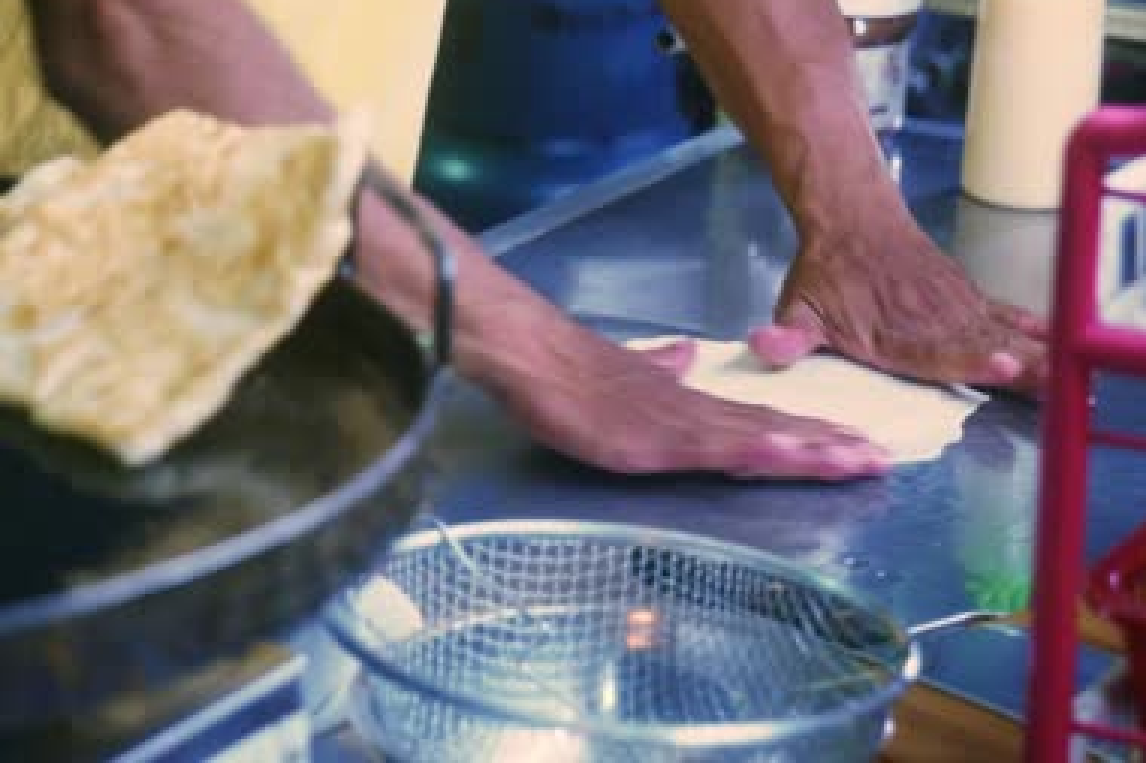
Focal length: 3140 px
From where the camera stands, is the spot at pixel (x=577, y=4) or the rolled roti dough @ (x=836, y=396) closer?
the rolled roti dough @ (x=836, y=396)

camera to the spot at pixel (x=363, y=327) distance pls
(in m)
approximately 1.09 meters

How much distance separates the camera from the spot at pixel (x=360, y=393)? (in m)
approximately 1.08 meters

